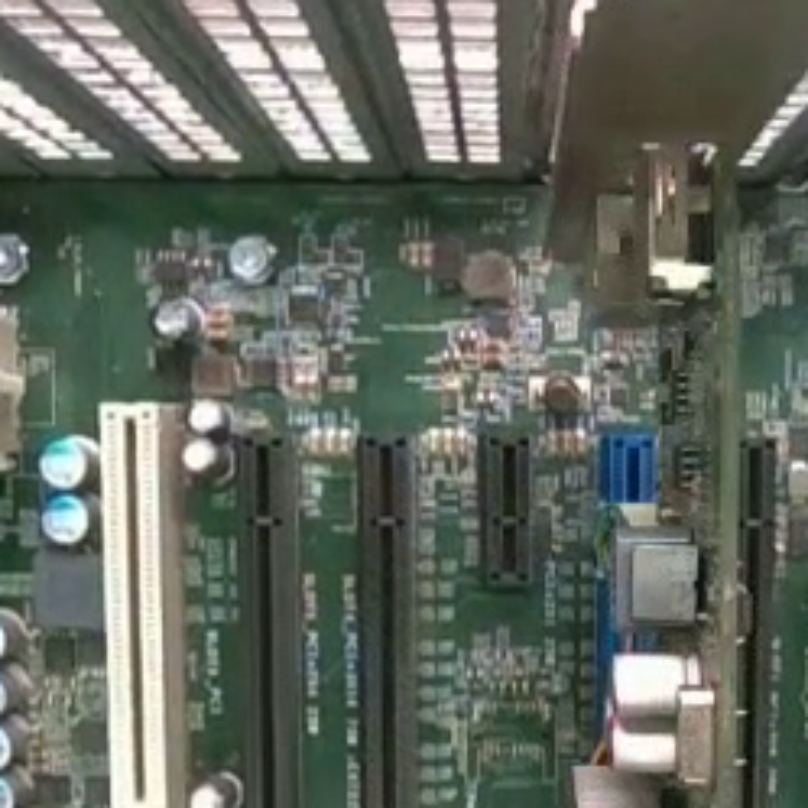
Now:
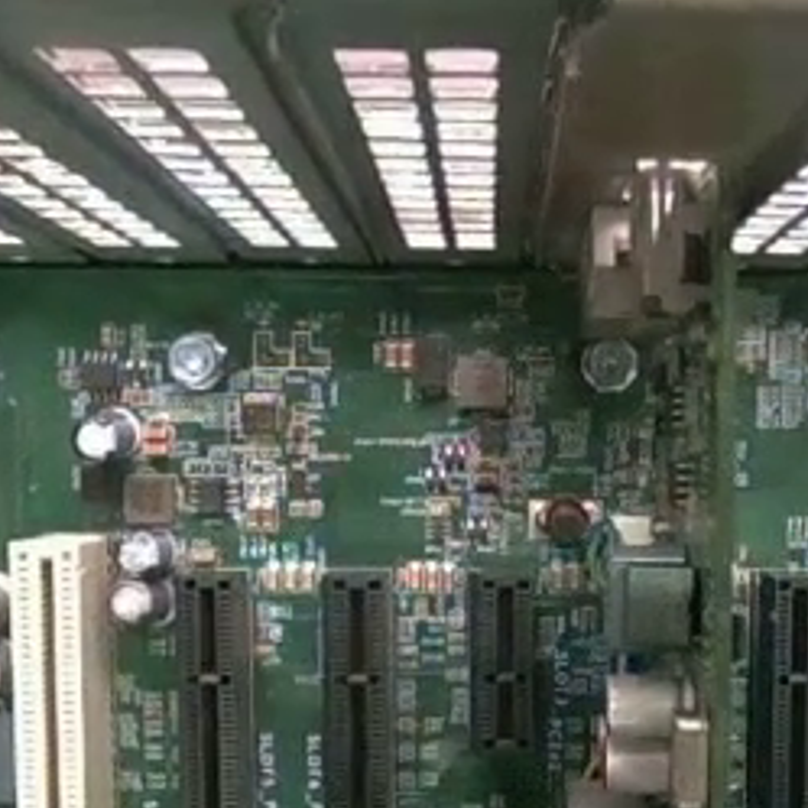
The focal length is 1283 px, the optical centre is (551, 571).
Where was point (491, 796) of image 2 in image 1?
[498, 627]
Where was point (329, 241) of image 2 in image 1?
[364, 154]
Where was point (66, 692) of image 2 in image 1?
[146, 531]
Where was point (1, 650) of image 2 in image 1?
[90, 499]
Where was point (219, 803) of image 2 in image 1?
[270, 628]
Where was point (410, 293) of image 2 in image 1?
[429, 202]
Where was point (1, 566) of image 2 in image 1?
[90, 429]
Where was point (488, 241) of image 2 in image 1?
[494, 155]
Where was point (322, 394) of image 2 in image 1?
[357, 287]
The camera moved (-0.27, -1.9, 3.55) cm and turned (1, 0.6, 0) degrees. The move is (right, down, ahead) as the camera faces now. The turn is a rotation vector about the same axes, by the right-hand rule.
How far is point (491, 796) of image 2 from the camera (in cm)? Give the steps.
Match in image 1: (498, 627)
Lens distortion: small
Without the rotation = (498, 627) rotated by (-1, -0.6, 0) degrees = (484, 649)
Parallax in y = 649 − 796 = -147 px
Pixels from centre = 649 − 571 = 78 px
Depth = (focal length × move down − pixels from centre × move ahead) ÷ parallax = (1283 × (-1.9) − 78 × 3.55) ÷ (-147) = (-2437.7 − 276.9) ÷ (-147) = -2714.6 ÷ (-147) = 18.5 cm
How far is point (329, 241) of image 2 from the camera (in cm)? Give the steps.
Match in image 1: (364, 154)
Lens distortion: small
Without the rotation = (364, 154) rotated by (-1, -0.6, 0) degrees = (351, 178)
Parallax in y = 178 − 241 = -63 px
Pixels from centre = 178 − 571 = -393 px
Depth = (focal length × move down − pixels from centre × move ahead) ÷ parallax = (1283 × (-1.9) − (-393) × 3.55) ÷ (-63) = (-2437.7 − (-1395.15)) ÷ (-63) = -1042.55 ÷ (-63) = 16.5 cm
